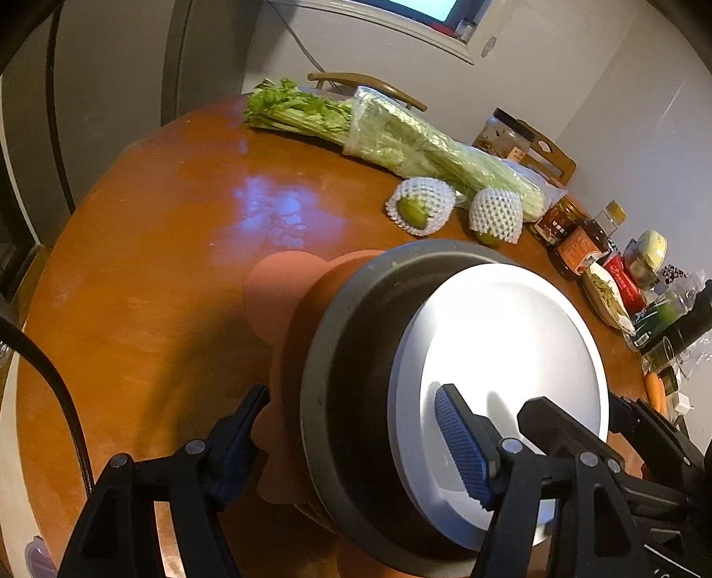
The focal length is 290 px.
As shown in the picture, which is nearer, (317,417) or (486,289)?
(317,417)

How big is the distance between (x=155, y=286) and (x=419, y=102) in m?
1.207

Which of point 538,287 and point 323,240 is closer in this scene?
point 538,287

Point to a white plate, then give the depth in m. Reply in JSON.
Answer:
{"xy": [507, 341], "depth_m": 0.120}

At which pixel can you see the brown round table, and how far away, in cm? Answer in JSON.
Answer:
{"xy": [162, 277], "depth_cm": 15.4}

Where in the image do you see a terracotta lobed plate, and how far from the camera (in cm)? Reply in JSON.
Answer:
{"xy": [278, 295], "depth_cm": 10.7}

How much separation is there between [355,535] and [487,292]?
0.319 ft

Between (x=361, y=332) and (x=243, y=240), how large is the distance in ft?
0.448

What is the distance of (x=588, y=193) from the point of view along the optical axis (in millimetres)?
933

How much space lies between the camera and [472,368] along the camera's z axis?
0.393 feet

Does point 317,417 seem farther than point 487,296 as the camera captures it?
No

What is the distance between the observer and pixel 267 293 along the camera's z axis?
0.352 ft

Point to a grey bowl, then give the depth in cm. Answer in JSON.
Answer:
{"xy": [321, 360], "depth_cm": 8.5}

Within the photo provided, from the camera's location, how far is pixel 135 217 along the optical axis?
171 millimetres

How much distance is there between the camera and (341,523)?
62 millimetres

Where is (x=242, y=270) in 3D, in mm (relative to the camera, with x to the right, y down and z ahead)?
(-74, -13, 178)

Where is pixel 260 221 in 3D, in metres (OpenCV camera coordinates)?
(-0.074, -0.053, 0.209)

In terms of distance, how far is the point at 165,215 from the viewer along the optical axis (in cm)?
18.2

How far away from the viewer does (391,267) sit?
0.108m

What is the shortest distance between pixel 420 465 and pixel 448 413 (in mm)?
28

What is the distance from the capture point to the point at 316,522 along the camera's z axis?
0.340ft
